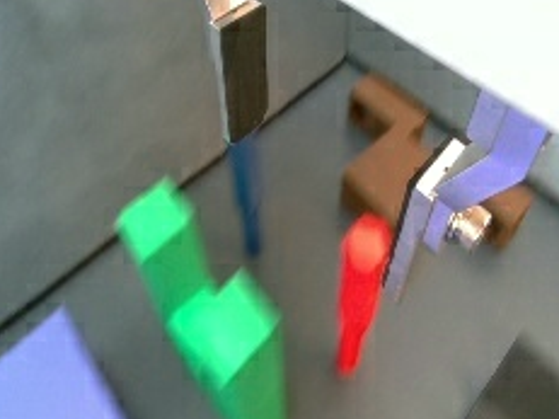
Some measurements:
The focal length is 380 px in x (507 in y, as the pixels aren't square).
the green block located at (160, 233) breadth - 3.6 cm
est. distance the red peg located at (366, 248) to the green block located at (160, 233) - 10.8 cm
